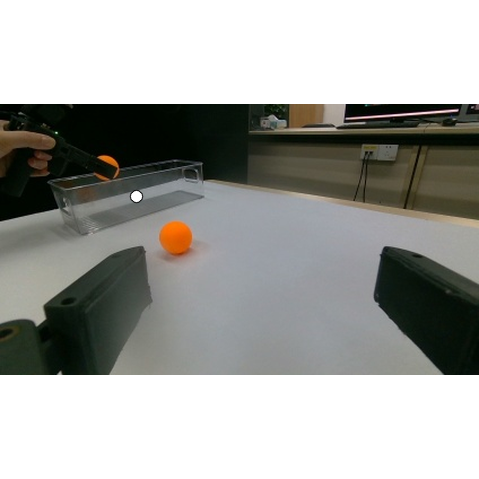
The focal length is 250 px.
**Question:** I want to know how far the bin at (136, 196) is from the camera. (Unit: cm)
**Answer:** Maybe 41.5 cm.

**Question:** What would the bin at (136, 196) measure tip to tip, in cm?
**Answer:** 25.5 cm or so.

